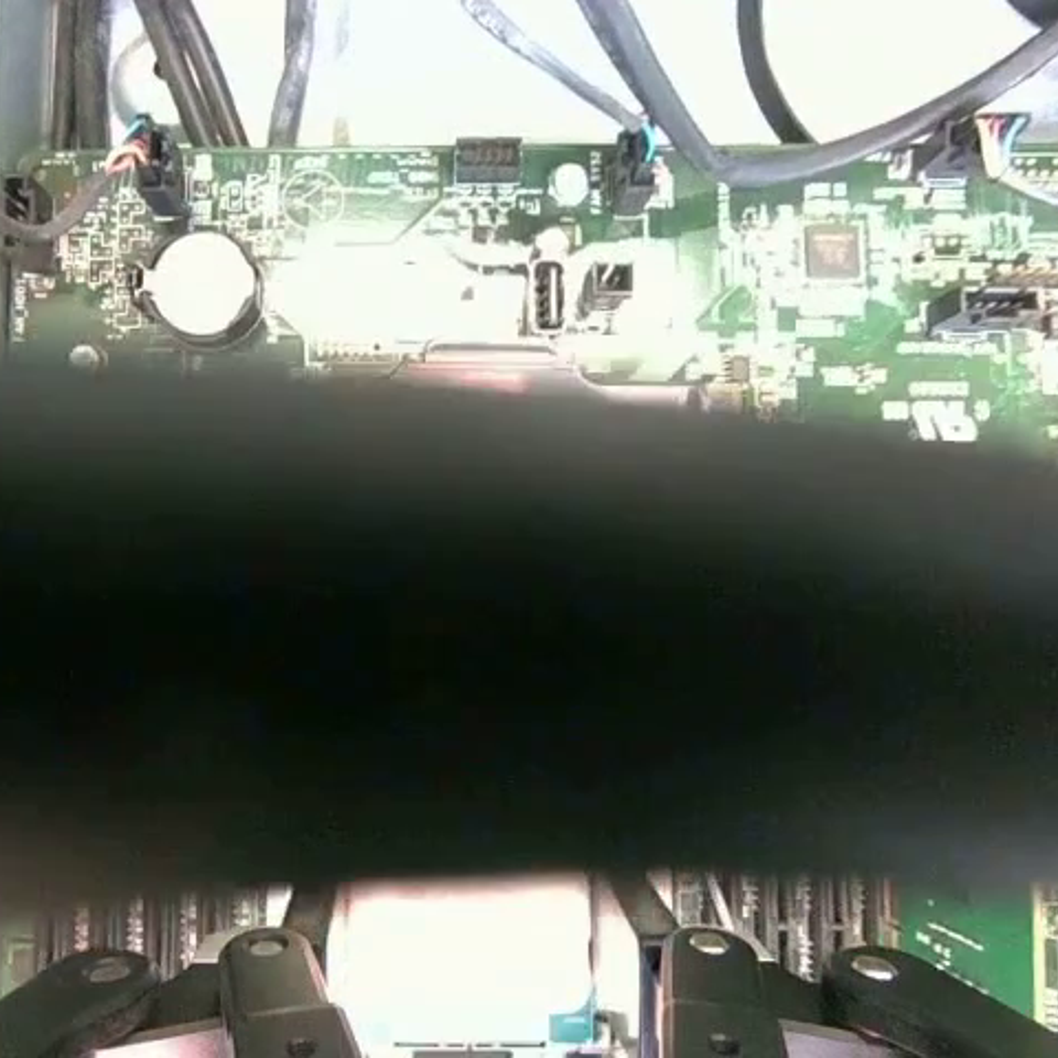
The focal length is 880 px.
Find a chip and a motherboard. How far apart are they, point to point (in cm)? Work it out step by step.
Chip: pixel (829, 243), depth ≈ 17.1 cm
Motherboard: pixel (907, 298), depth ≈ 17.0 cm
Gap across the image ≈ 1.8 cm
Depth gap = 17.1 − 17.0 = 0.1 cm
Distance = √(gap across the image² + depth gap²) = √(1.8² + 0.1²) = 1.8 cm
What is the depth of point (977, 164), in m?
0.162
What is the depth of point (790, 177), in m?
0.164
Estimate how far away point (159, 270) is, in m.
0.167
